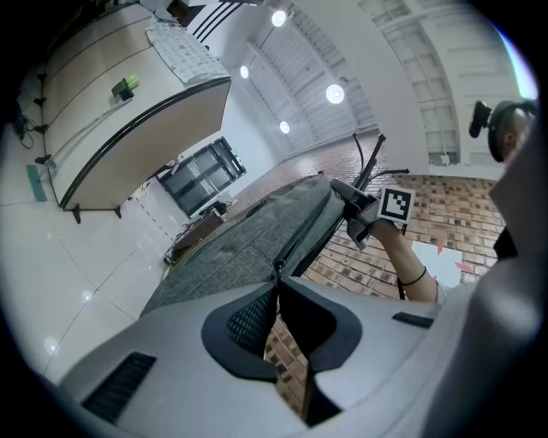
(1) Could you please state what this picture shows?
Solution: A wide-angle view from a gripper shows a grey fabric item in front of its black jaws, with a person's arm nearby in a brightly lit room.
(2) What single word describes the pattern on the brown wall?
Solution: Brick
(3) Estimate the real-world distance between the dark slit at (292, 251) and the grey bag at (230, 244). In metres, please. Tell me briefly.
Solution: I get 0.07 m.
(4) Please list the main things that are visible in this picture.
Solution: Gripper jaws, grey fabric item, black-and-white marker, person's arm, ceiling lights, tiled floor
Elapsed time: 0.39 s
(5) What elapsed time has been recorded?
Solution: The recorded elapsed time is 0.39 s.
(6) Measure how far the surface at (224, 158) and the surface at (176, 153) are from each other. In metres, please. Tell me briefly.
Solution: Just about 3.78 m.
